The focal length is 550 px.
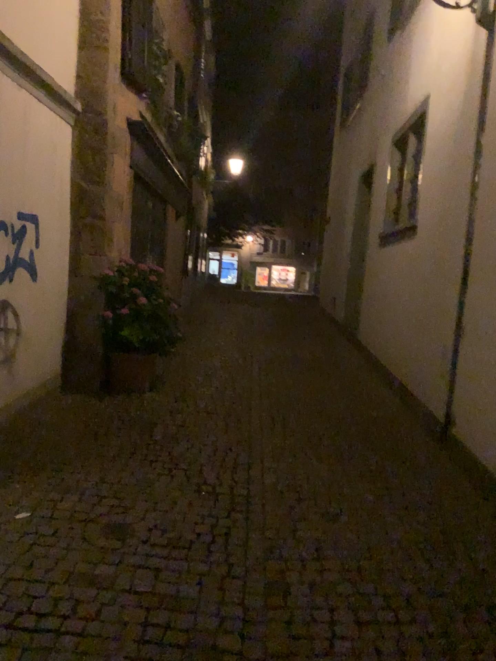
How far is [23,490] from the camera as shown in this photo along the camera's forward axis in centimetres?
328

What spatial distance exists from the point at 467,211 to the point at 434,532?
8.00 feet

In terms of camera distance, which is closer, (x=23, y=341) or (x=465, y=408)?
(x=465, y=408)

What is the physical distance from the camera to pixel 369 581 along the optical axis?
8.70 feet

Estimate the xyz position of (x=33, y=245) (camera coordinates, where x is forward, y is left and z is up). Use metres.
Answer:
(4.37, 1.70, 0.62)

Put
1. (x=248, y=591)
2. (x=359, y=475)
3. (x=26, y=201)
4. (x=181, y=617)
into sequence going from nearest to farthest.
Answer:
(x=181, y=617), (x=248, y=591), (x=359, y=475), (x=26, y=201)

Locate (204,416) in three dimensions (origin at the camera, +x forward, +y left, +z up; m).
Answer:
(4.98, 0.39, -0.84)

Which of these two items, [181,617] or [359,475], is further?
[359,475]

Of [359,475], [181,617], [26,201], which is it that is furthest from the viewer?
[26,201]

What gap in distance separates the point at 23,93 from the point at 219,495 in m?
3.12

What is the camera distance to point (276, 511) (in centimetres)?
335

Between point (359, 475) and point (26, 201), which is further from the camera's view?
point (26, 201)

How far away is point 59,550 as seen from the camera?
272 cm

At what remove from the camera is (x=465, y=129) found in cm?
453

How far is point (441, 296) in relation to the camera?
15.4 feet

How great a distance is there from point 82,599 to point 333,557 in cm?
125

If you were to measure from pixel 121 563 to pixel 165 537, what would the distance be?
33 cm

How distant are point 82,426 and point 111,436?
295 mm

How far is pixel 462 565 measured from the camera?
2.82m

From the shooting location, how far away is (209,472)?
3832mm

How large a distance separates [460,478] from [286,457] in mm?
1248

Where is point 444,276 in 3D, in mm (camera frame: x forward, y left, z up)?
(4688, -1687, 402)

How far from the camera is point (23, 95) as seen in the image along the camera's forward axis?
155 inches
